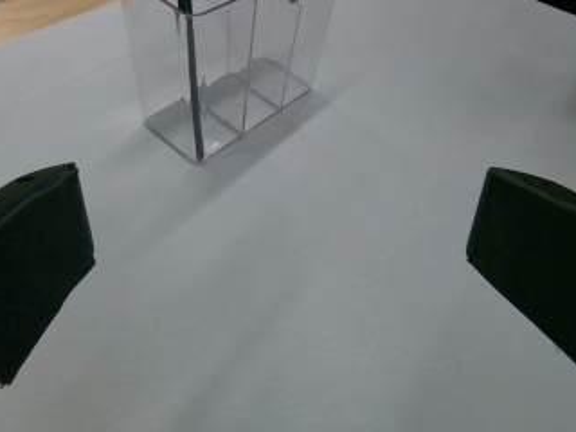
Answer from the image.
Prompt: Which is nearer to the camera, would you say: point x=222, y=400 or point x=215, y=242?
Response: point x=222, y=400

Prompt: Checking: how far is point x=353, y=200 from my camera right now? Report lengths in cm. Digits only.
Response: 25.7

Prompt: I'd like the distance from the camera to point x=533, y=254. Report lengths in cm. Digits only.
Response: 7.9

